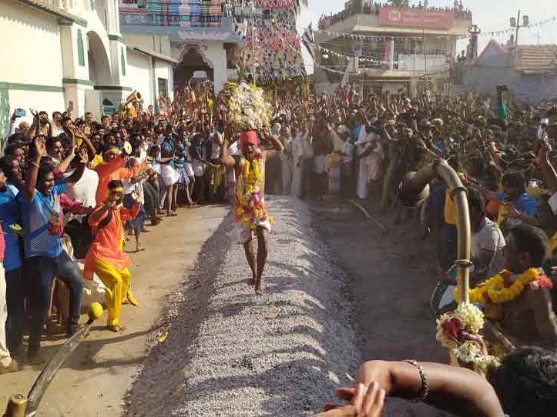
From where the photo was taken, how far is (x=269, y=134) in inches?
295

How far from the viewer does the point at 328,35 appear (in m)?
41.1

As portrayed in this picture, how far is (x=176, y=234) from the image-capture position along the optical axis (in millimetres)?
10559

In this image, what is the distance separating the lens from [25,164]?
20.8 ft

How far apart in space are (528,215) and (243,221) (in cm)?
319

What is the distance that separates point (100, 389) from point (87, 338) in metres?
1.16

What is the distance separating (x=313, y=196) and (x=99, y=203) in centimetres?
773

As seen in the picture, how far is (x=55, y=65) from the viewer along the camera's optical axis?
42.8 ft

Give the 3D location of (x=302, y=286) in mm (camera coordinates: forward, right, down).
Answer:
(6835, 297, 971)

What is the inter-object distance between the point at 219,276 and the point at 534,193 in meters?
3.94

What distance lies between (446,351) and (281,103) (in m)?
17.1

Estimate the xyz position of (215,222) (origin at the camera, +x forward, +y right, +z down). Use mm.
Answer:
(11339, -1301, 294)

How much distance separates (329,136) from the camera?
13.5 m

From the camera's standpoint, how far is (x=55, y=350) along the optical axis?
5700 mm

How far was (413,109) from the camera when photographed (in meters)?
13.9

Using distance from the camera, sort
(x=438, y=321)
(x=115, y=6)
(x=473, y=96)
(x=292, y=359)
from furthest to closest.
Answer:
1. (x=473, y=96)
2. (x=115, y=6)
3. (x=292, y=359)
4. (x=438, y=321)

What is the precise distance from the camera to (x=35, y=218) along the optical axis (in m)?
5.22

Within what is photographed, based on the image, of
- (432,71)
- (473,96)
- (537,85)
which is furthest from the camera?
(432,71)

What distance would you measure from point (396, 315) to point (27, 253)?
4.18m

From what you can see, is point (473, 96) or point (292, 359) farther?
point (473, 96)

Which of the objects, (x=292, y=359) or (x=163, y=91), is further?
(x=163, y=91)

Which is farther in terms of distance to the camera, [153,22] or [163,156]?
[153,22]

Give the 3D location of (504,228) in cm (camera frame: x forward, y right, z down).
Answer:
(547, 225, 20)
